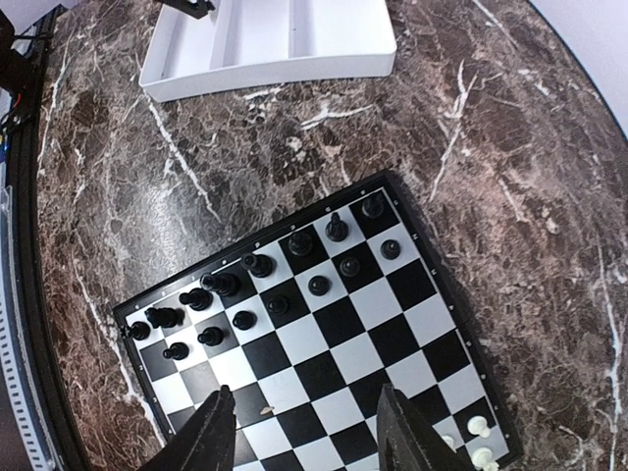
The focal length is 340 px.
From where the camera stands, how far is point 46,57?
0.403 metres

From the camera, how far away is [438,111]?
29.3cm

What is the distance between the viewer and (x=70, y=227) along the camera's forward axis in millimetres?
320

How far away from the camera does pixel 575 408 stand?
0.219m

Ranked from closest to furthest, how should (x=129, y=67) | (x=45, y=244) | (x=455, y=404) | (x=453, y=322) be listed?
(x=455, y=404) < (x=453, y=322) < (x=45, y=244) < (x=129, y=67)

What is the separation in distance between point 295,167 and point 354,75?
11.4 centimetres

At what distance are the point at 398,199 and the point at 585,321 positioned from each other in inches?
8.71

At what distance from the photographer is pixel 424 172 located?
28.3cm

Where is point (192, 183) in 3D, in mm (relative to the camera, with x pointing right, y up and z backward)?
(-107, 51, -309)

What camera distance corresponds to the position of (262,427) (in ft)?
0.789

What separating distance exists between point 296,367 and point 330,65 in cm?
26.9

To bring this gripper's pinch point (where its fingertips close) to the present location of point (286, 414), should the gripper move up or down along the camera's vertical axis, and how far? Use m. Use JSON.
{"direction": "down", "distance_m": 0.089}

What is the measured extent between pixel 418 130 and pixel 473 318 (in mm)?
175

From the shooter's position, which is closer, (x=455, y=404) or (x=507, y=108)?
(x=455, y=404)

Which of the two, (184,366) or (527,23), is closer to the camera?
(184,366)

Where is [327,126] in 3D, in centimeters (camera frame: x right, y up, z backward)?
(2.1, 10.3, -30.3)

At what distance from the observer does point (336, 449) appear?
23.0cm

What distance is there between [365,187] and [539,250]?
0.172 metres

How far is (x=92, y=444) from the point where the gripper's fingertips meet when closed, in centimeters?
6.2

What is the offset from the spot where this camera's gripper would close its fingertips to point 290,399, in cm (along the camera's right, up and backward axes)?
(-1.1, -7.6, -14.9)

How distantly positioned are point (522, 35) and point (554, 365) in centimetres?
37.0

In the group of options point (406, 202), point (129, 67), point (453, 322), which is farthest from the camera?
point (129, 67)

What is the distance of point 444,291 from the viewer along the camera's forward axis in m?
0.246

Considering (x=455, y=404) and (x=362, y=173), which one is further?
(x=362, y=173)

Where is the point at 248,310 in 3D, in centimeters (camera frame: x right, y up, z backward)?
(-4.5, -5.9, -26.1)

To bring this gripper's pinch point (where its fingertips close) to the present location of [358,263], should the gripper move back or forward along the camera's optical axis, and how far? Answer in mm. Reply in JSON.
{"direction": "forward", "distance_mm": 157}

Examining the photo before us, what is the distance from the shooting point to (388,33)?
28.7 centimetres
